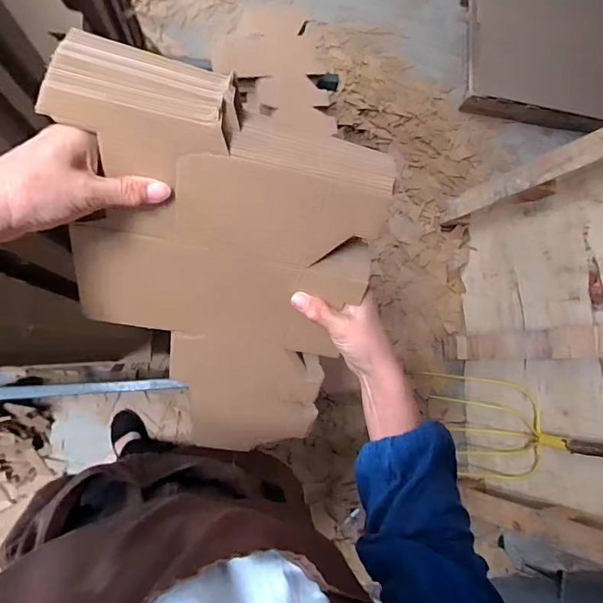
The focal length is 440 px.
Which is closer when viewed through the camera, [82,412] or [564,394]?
[564,394]

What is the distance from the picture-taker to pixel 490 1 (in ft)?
5.264

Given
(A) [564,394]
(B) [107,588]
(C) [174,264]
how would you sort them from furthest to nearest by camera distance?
(A) [564,394]
(C) [174,264]
(B) [107,588]

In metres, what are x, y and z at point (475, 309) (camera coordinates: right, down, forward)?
(0.661, 0.031, 1.579)

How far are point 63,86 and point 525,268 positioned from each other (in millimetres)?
1390

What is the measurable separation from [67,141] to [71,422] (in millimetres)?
1298

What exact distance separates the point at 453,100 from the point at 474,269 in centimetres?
68.4

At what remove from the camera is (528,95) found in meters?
1.587

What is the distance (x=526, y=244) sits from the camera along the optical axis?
1.356 metres

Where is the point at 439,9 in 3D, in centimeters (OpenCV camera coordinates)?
(55.2, -115.3, 166.9)

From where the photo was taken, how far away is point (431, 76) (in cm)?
165.8

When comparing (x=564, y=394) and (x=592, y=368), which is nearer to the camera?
(x=592, y=368)

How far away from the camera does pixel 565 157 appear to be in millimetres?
1119

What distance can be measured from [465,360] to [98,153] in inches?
58.06

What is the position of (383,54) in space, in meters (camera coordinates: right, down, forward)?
(0.337, -0.990, 1.723)

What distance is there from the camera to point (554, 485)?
128.4 centimetres

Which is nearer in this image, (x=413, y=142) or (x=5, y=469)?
(x=5, y=469)

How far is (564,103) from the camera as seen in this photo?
159.1cm

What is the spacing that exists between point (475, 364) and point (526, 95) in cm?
104.7

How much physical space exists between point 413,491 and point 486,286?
4.173 feet

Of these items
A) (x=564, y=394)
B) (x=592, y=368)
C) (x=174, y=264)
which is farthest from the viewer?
(x=564, y=394)

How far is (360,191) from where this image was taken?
36.4 centimetres

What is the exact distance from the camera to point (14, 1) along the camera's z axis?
798 millimetres
